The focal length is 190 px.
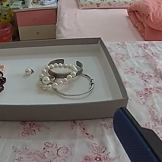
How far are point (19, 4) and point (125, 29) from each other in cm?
119.9

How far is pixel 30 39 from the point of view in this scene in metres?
2.044

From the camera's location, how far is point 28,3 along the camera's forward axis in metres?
1.886

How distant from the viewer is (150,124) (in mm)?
260

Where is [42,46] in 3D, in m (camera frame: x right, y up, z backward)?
(-0.084, 0.077, -0.414)

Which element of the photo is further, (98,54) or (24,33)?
(24,33)

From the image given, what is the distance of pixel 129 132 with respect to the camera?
0.097 metres

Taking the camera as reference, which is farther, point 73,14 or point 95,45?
point 73,14

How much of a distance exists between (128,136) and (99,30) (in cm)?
129.1

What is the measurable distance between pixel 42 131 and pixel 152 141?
0.632ft

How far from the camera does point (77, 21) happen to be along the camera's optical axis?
147.2cm

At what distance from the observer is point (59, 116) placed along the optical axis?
0.258m

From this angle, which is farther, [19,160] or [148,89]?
[148,89]

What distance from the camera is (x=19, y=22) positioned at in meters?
1.918

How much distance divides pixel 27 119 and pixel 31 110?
0.021m

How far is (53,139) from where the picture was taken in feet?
0.788

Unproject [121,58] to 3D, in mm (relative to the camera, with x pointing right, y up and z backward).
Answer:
(91, 46, -411)
